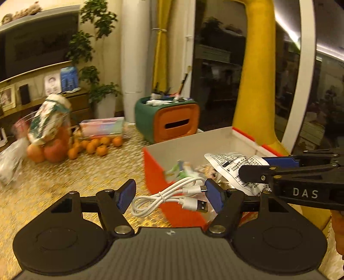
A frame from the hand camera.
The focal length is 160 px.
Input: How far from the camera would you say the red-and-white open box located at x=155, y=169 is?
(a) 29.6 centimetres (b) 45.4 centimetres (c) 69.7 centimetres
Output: a
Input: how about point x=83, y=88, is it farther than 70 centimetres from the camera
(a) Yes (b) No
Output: a
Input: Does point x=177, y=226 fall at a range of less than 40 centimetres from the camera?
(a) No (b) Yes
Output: b
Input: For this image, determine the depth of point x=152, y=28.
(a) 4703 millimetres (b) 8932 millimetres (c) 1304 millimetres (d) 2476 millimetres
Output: c
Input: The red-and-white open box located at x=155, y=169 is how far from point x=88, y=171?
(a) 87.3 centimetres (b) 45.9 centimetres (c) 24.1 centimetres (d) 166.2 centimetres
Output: c
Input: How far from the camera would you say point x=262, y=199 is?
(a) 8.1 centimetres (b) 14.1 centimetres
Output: a
